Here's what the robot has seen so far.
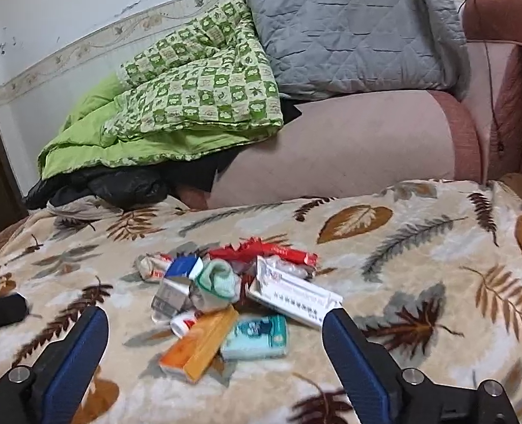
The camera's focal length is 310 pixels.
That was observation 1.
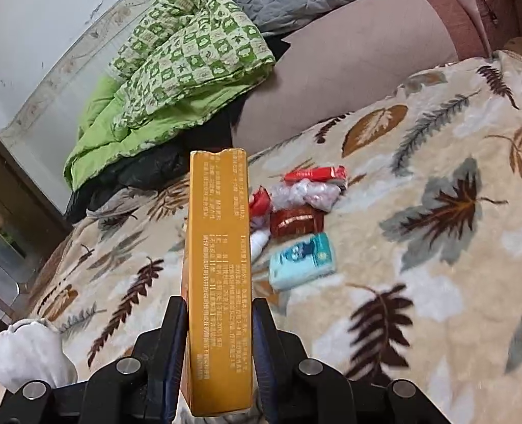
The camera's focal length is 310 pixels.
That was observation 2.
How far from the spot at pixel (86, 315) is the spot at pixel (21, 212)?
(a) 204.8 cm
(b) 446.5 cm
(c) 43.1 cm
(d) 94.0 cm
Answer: d
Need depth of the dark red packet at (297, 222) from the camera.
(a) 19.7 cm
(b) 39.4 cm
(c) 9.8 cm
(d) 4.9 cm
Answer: b
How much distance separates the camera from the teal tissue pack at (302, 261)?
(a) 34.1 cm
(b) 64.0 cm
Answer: a
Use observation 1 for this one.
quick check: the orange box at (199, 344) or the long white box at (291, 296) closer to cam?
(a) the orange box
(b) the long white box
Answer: a
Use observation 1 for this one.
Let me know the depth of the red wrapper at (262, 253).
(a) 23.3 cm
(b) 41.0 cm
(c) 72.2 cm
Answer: b
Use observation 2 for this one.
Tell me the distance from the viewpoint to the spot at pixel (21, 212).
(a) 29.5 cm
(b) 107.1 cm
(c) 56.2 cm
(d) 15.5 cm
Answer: b
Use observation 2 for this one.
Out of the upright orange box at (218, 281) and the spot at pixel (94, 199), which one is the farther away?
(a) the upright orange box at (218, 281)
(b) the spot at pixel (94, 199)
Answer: b
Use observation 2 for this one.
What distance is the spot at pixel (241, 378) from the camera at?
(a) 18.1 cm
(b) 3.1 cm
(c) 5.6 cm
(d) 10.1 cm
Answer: d
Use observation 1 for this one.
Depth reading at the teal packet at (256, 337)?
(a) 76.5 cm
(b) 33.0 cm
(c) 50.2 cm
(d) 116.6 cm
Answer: b
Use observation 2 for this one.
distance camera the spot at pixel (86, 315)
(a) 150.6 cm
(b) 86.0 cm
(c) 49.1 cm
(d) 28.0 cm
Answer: c
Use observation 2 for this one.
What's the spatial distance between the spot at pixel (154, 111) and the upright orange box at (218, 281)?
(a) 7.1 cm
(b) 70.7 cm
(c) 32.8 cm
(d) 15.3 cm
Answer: b
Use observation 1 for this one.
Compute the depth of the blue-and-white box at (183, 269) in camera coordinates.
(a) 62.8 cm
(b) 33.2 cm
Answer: b
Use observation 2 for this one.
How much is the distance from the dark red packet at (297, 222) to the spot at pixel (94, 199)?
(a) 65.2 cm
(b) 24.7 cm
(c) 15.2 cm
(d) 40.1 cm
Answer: a
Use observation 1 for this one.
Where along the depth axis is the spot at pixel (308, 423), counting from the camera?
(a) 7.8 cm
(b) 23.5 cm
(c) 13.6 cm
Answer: b
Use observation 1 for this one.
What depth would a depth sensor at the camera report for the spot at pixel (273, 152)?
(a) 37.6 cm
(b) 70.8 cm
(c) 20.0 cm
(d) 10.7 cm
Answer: b
